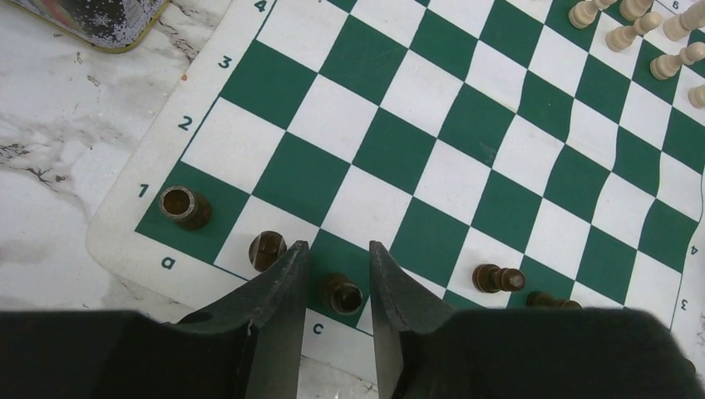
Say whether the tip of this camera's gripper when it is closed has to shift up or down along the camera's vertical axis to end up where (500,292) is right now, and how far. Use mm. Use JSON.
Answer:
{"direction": "down", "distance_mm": 30}

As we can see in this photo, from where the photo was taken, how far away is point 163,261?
160 mm

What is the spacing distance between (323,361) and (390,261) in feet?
0.264

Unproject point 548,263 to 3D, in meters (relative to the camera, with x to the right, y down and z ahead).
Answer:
(0.111, 0.035, 0.206)

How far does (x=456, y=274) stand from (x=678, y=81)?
0.226 meters

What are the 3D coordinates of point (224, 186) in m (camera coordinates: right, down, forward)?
(-0.063, -0.008, 0.171)

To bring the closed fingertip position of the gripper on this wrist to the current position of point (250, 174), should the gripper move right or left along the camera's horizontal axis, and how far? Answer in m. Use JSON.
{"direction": "left", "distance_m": 0.044}

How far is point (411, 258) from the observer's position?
0.616 ft

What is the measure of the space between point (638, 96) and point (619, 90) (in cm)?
1.6

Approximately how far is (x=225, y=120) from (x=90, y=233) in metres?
0.078

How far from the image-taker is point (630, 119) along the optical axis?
0.238 m

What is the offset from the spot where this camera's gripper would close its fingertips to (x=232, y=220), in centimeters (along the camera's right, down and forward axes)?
(-5.1, -1.1, 2.1)

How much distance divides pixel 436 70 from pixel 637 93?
5.88 inches

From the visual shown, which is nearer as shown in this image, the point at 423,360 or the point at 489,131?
the point at 423,360

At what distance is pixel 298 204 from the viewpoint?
0.584ft

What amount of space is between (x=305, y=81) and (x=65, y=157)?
0.378 ft

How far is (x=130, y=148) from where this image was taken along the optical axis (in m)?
0.165

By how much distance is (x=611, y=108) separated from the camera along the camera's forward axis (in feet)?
0.773

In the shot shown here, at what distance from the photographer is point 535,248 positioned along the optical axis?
20.6 cm

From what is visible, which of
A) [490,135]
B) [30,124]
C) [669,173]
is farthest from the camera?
[669,173]

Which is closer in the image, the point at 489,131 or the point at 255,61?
the point at 255,61

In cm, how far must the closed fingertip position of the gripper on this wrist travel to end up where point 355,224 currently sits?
3.6

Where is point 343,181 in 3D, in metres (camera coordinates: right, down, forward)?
(-0.006, -0.011, 0.185)

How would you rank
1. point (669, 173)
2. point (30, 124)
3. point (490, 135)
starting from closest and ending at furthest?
point (30, 124)
point (490, 135)
point (669, 173)

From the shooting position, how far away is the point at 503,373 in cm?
3.1

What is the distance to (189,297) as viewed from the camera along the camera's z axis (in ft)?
0.527

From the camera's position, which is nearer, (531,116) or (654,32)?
(531,116)
